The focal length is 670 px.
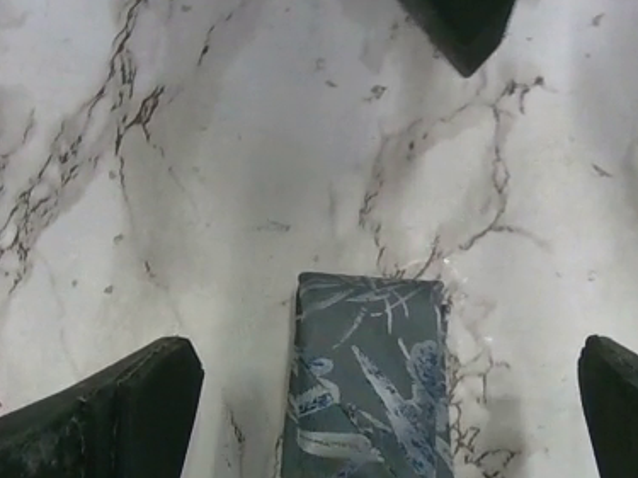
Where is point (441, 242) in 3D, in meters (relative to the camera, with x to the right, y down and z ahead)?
(0.037, 0.001, 0.198)

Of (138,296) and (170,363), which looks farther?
(138,296)

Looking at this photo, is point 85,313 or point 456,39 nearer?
point 456,39

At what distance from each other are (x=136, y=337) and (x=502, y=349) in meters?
0.103

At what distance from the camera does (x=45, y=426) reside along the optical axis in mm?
98

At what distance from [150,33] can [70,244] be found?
7.0 centimetres

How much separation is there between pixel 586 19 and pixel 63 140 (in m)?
0.171

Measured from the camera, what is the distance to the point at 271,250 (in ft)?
0.646

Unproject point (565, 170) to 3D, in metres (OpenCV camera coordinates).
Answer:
(0.078, -0.022, 0.204)

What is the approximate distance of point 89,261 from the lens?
19.6cm

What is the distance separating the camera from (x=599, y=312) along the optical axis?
0.191 m

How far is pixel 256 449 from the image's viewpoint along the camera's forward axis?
0.181m

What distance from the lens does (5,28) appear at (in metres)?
0.217

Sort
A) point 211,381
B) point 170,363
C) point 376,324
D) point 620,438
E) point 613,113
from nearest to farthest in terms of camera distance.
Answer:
point 620,438 < point 170,363 < point 376,324 < point 211,381 < point 613,113

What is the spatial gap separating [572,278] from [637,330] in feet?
0.083

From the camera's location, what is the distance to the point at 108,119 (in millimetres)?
208

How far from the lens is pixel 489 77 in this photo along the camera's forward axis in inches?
8.40

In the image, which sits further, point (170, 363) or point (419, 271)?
point (419, 271)

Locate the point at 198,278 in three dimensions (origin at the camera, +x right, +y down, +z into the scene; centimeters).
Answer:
(-3.4, 1.1, 19.5)

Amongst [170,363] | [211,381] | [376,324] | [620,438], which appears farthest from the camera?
[211,381]

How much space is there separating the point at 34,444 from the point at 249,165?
12.4 cm

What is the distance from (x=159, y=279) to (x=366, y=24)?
0.103 meters

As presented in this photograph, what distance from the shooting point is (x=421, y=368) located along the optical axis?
0.534 feet
